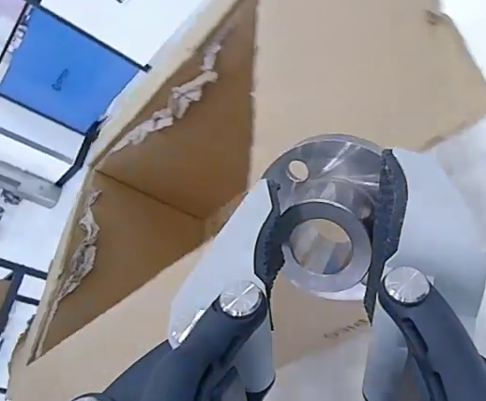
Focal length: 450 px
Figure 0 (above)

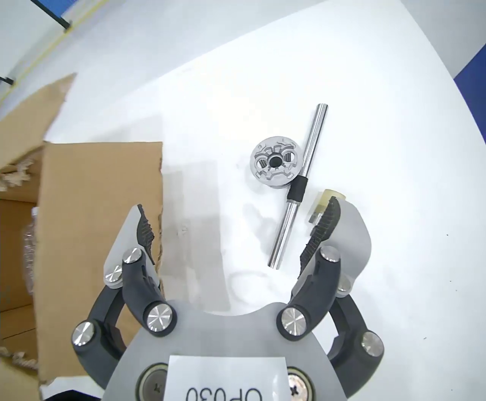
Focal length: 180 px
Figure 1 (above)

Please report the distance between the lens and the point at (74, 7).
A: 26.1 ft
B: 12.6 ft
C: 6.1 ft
C
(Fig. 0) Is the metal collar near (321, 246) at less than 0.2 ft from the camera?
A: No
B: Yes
A
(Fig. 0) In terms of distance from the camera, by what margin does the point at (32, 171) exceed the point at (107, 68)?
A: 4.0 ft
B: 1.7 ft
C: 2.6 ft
C
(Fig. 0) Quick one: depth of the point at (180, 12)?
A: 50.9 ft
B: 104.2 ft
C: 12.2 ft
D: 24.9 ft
C
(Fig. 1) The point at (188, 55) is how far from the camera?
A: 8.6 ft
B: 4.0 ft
B
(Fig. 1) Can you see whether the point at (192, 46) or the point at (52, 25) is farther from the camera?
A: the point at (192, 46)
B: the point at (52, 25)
B
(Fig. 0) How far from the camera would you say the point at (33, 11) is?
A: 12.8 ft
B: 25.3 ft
A
